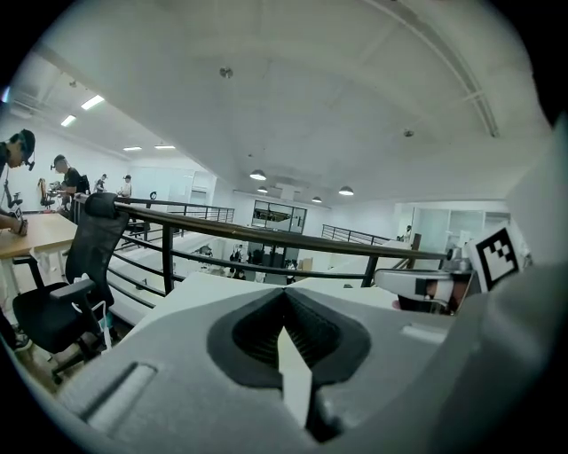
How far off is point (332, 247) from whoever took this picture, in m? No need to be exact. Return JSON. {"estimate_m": 0.77}
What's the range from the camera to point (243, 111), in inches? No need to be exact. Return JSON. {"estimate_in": 96}
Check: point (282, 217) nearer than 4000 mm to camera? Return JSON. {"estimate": false}
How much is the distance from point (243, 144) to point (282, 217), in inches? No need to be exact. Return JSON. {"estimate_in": 161}
